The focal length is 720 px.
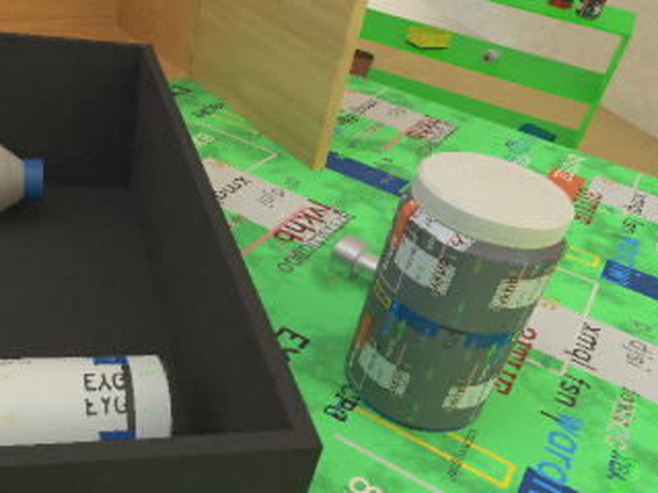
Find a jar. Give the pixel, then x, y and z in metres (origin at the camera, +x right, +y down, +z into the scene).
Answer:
(455, 288), at (0.061, 0.022, 0.375)

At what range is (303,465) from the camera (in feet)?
0.774

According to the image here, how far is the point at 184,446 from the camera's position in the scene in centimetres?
21.8

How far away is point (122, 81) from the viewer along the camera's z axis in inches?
21.30

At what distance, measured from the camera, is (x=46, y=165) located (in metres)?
0.554

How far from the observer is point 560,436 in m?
0.459
